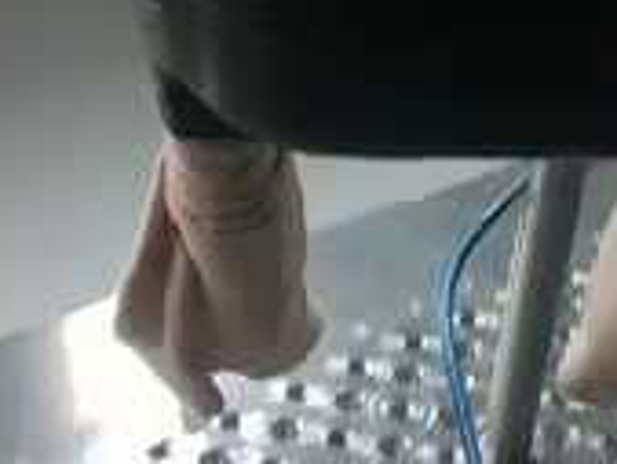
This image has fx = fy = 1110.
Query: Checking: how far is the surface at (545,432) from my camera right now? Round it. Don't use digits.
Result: eleven inches
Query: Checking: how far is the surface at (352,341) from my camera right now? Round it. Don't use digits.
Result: twelve inches
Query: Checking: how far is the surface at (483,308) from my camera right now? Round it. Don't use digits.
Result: thirteen inches
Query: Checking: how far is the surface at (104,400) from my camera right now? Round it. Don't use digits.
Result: twelve inches
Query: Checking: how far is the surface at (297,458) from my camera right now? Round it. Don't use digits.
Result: eleven inches
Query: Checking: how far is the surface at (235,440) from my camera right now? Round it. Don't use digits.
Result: eleven inches
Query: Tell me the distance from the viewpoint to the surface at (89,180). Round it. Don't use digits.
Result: sixty-nine inches
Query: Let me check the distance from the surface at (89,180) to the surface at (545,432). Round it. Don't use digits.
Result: sixty inches
